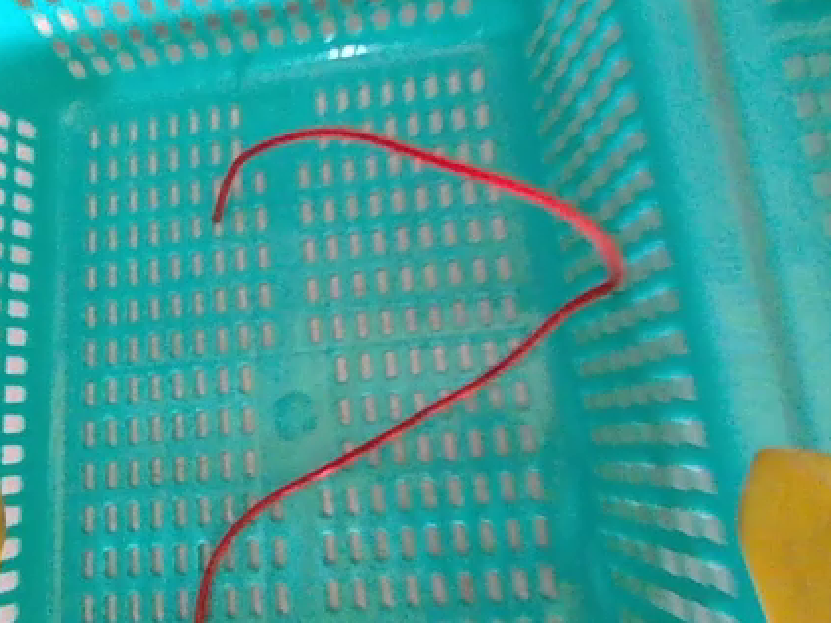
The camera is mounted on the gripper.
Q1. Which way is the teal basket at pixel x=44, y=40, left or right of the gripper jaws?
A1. left

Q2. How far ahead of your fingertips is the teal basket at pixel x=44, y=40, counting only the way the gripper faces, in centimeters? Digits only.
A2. 23.1

